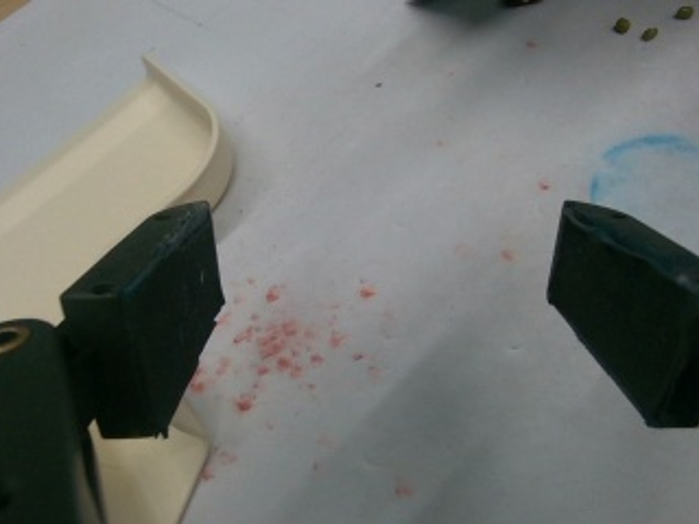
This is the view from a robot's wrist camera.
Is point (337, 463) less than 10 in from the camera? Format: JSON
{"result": true}

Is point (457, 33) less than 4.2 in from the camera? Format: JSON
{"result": false}

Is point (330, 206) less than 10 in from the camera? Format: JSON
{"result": true}

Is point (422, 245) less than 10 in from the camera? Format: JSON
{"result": true}

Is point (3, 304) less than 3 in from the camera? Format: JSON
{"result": false}

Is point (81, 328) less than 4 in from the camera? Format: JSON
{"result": true}

